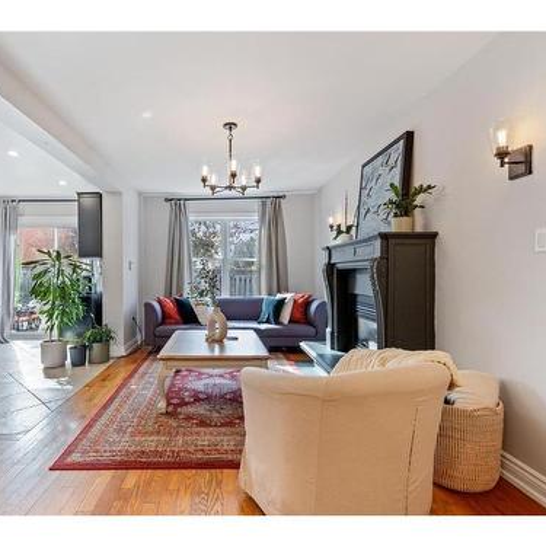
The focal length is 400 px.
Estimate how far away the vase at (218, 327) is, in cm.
380.1
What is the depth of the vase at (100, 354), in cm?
514.8
